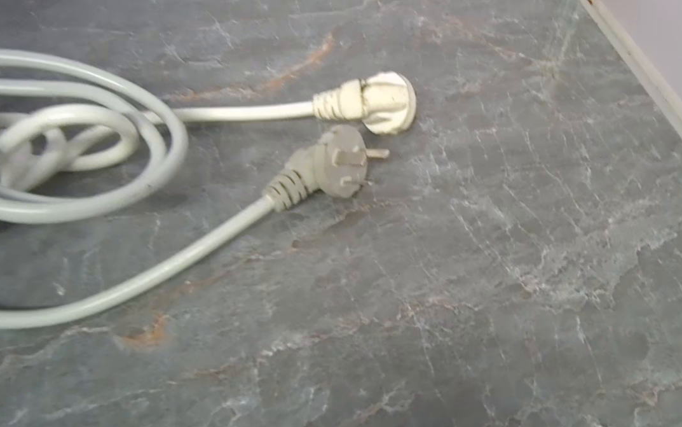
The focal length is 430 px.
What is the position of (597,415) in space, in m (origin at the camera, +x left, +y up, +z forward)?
(-0.107, -0.079, 0.157)

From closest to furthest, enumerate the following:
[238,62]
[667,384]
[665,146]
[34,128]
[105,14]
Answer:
[667,384]
[34,128]
[665,146]
[238,62]
[105,14]

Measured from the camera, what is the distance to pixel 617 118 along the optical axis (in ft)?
0.856

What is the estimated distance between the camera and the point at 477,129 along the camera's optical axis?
0.262 m

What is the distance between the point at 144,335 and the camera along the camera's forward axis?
8.01 inches

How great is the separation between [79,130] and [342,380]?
18.0 cm

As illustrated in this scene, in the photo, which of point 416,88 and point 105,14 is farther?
point 105,14

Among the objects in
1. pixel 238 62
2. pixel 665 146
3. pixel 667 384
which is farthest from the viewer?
pixel 238 62

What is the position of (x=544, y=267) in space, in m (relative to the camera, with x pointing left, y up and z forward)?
(-0.104, -0.026, 0.200)

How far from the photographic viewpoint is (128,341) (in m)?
0.203

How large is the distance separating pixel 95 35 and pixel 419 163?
251mm

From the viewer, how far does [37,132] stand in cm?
21.6

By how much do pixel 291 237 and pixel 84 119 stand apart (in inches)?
3.99

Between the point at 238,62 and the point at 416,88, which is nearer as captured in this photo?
the point at 416,88

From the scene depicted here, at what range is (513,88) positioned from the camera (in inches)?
11.22

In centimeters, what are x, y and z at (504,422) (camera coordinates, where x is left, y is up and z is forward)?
(-6.7, -8.0, 16.2)

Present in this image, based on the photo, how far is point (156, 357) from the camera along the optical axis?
197 millimetres

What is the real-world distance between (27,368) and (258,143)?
0.456 feet

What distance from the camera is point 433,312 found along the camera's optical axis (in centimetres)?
19.4

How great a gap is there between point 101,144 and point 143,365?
0.381 feet

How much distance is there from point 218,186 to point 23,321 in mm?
94

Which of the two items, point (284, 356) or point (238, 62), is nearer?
point (284, 356)

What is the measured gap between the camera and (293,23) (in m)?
0.352
